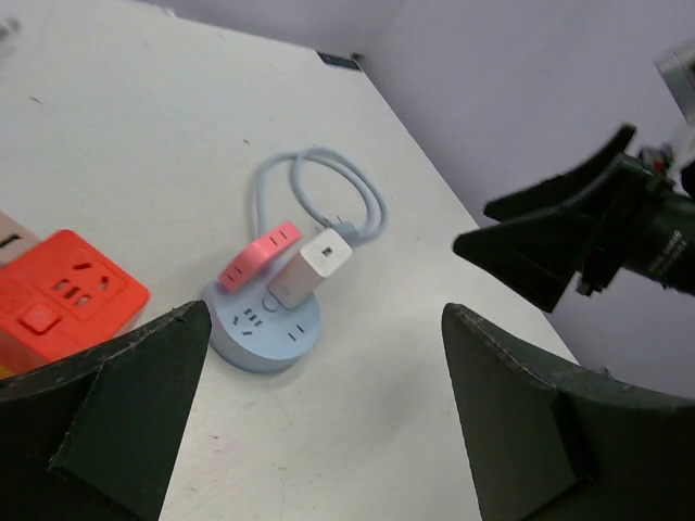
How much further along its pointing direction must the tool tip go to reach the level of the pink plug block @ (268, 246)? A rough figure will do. About 13 centimeters, forward only.
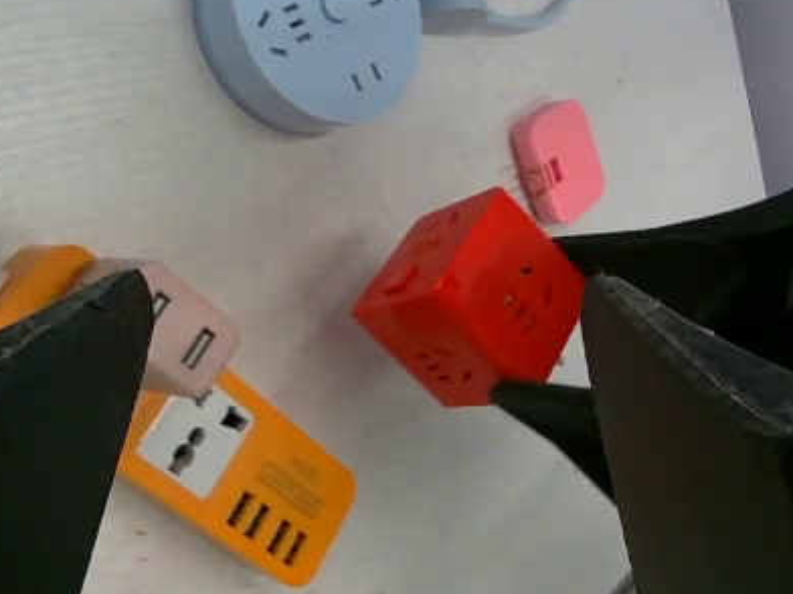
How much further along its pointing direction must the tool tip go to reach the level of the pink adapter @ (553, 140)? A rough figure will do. About 23 centimeters, forward only.
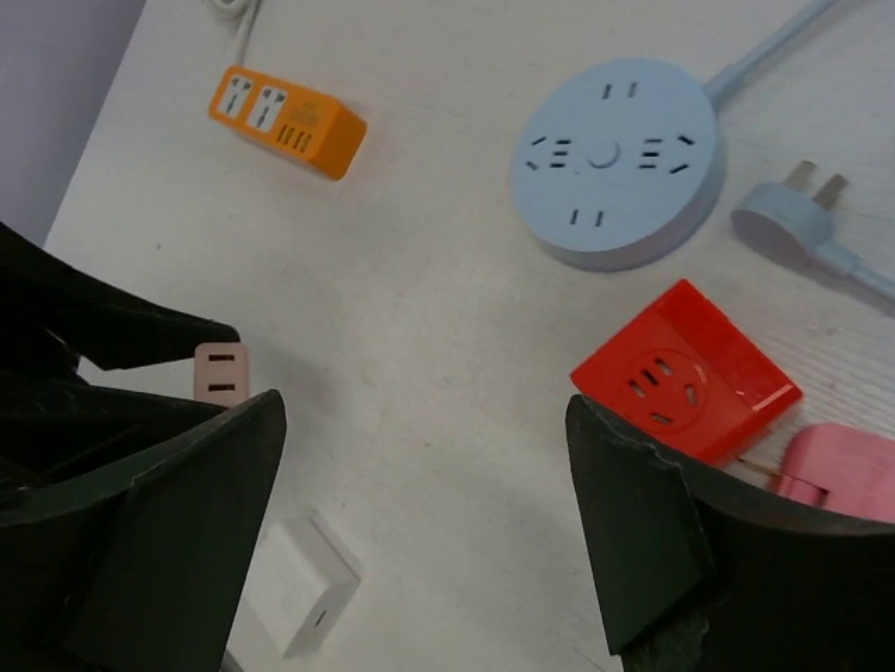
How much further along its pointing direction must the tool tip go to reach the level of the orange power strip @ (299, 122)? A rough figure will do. About 29 centimeters, forward only.
